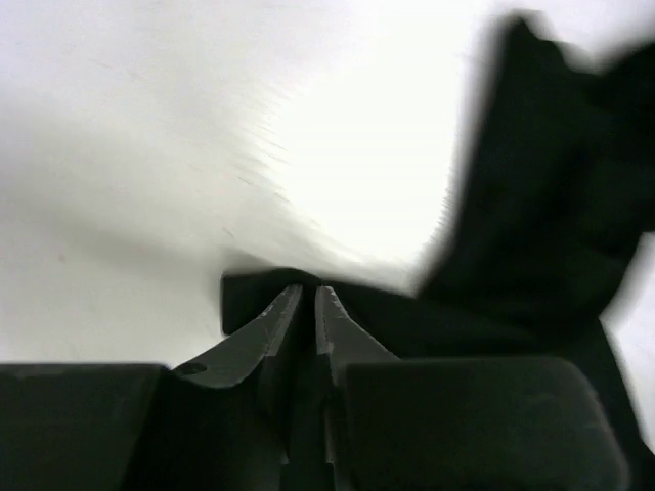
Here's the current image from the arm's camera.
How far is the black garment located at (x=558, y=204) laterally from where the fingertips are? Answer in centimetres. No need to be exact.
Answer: Looks like 13 cm to the right.
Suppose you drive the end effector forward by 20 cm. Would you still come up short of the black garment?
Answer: No.
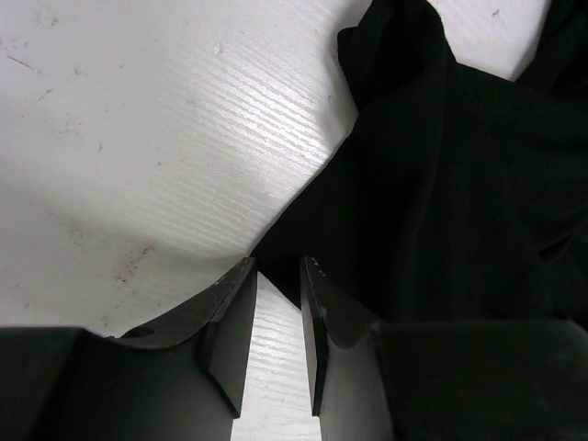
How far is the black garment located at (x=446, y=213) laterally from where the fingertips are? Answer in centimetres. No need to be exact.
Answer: Looks like 8 cm to the right.
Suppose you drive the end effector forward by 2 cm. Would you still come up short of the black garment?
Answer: Yes.
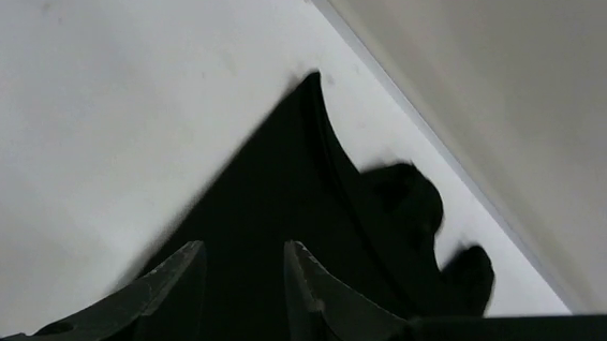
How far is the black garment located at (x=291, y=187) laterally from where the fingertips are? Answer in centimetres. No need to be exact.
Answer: Looks like 3 cm to the right.
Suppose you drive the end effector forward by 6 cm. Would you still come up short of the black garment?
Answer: Yes.
